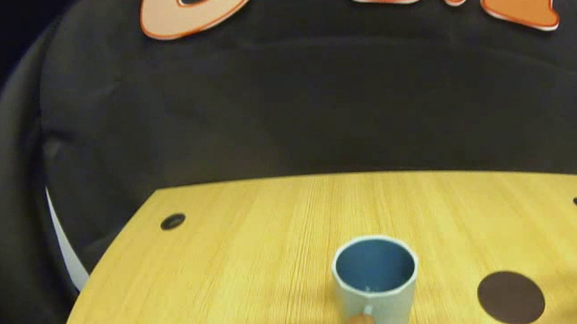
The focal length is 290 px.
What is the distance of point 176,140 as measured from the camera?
0.576m

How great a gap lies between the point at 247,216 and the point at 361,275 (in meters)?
0.261

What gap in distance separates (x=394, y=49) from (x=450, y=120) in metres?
0.176

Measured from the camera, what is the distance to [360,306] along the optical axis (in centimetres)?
18.6

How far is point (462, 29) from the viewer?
0.365 meters

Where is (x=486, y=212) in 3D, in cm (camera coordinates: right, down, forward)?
(29.7, 7.6, 35.0)

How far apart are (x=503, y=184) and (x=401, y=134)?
0.219 meters

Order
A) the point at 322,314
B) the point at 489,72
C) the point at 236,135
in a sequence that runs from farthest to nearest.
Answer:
the point at 236,135 > the point at 489,72 > the point at 322,314

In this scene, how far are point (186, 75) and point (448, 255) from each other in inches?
21.63

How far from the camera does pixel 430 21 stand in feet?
1.230

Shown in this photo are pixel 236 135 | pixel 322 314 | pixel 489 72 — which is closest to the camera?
pixel 322 314

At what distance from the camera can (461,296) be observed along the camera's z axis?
0.228 meters

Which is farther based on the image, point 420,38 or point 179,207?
point 179,207

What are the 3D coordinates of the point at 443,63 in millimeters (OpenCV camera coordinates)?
(232, -202, 406)

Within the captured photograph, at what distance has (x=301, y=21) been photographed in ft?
1.392

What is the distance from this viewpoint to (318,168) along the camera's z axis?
550 millimetres

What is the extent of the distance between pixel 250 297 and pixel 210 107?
383 millimetres

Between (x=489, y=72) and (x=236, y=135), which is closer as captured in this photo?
(x=489, y=72)

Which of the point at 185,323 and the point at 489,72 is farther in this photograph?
the point at 489,72

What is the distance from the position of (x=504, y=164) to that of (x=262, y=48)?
1.684 ft

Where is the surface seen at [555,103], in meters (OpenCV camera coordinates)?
(0.439, -0.162, 0.338)

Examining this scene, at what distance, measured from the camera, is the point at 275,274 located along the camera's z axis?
329 millimetres

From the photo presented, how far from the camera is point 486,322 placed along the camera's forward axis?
18.7 cm
